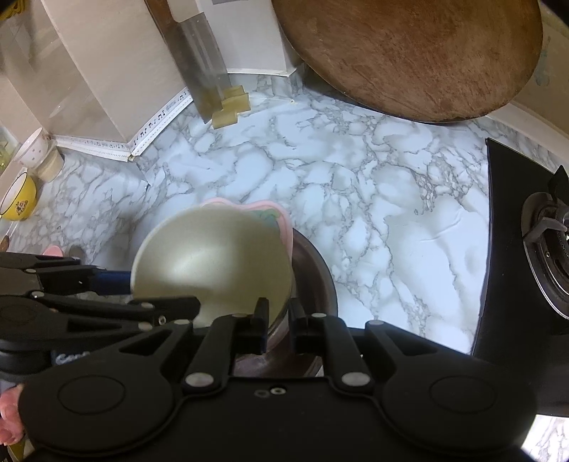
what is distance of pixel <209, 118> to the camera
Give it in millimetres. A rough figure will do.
430 mm

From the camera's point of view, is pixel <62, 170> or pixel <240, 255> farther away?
pixel <62, 170>

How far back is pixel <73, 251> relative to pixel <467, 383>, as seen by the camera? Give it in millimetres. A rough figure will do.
301 mm

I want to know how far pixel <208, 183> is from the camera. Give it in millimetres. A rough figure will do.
355 mm

